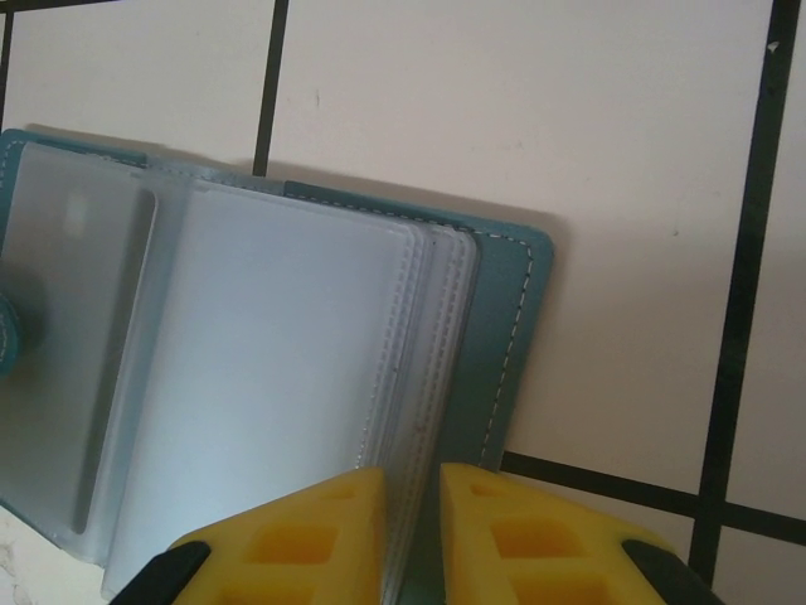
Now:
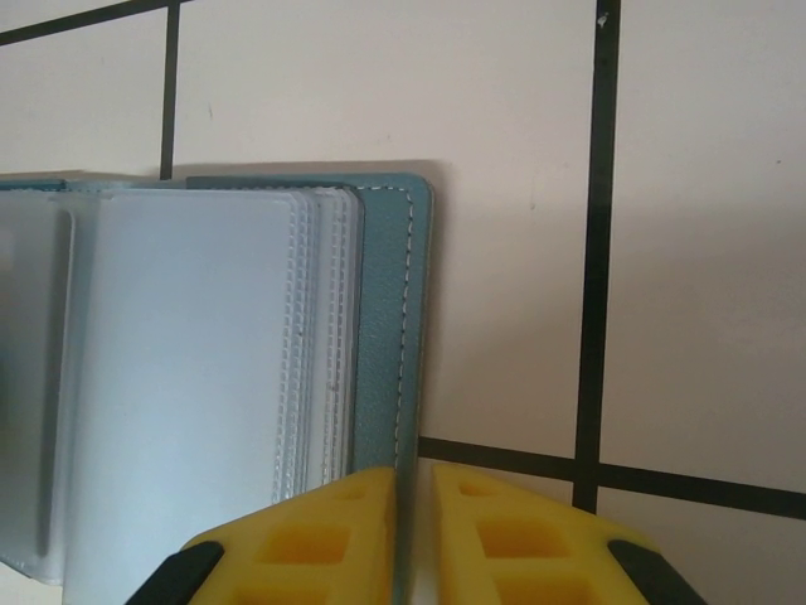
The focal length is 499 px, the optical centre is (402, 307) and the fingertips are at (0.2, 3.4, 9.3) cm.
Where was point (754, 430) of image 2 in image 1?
out of view
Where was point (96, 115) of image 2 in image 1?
[185, 92]
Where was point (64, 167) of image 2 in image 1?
[144, 137]
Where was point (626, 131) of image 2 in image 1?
[789, 164]
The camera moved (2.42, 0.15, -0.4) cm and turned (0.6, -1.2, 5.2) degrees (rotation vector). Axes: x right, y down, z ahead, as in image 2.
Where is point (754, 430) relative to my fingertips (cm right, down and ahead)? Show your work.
Match in image 1: out of view, so can't triangulate
Depth by eye ≈ 7.5 cm
Right of the camera = (x - centre x) × depth / focal length = (754 - 402) × 7.5 / 499 = 5.3 cm
Down from the camera = (y - centre y) × depth / focal length = (430 - 307) × 7.5 / 499 = 1.8 cm
From the fingertips = (right, down, depth) - fingertips = (5.3, 1.8, 7.5) - (0.2, 3.4, 9.3) = (5.1, -1.6, -1.8) cm
If I closed now, would that point be between the fingertips? no
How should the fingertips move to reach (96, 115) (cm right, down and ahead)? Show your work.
Match in image 1: (185, 92)
Lens distortion: small
Without the rotation = (185, 92) rotated by (-0.6, 1.2, -5.2) degrees = (180, 120)
Disparity in x = 180 - 96 = 84 px
Pixels from centre = 180 - 402 = -222 px
Depth = (focal length × move right - pixels from centre × move ahead) / disparity = (499 × 2.42 - (-222) × (-0.4)) / 84 = (1207.58 - 88.8) / 84 = 1118.78 / 84 = 13.3 cm
Right of the camera ≈ -8.3 cm
Down from the camera ≈ -5.2 cm
From the fingertips = (right, down, depth) - fingertips = (-8.3, -5.2, 13.3) - (0.2, 3.4, 9.3) = (-8.5, -8.6, 4.0) cm
If I closed now, would that point be between the fingertips? no
